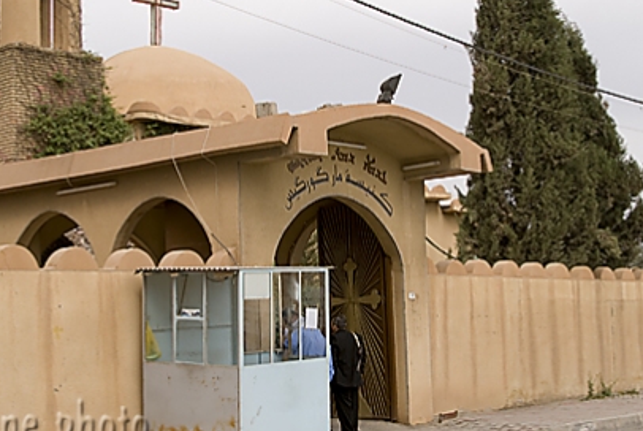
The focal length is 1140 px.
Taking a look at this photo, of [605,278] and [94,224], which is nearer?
[94,224]

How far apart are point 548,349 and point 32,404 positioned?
982 cm

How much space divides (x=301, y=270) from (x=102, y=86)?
27.5 ft

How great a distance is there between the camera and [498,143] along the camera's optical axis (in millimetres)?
25346

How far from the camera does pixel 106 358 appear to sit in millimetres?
12620

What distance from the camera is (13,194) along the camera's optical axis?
16429 mm

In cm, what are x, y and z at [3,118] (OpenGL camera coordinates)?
(-510, 156, -1819)

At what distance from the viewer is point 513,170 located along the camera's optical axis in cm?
2546

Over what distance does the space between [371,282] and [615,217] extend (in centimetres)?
1792

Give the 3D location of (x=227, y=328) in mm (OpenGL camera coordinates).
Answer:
(-995, -1195, -12000)

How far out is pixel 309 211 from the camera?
55.9 feet

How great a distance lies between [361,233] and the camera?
53.6 feet

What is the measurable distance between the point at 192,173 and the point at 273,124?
1624 millimetres

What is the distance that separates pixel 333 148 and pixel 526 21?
41.3 ft

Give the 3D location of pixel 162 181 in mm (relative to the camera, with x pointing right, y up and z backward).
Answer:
(-2013, 431, -14352)

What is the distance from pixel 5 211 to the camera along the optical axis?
54.4ft

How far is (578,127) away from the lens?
1238 inches

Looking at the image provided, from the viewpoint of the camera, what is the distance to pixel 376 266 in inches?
637

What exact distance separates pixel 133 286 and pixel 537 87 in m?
14.8

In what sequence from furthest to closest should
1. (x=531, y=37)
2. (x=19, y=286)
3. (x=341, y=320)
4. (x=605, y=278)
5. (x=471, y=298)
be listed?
1. (x=531, y=37)
2. (x=605, y=278)
3. (x=471, y=298)
4. (x=341, y=320)
5. (x=19, y=286)

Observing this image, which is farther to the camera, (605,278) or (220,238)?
(605,278)

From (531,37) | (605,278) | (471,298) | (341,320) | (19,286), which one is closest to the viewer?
(19,286)
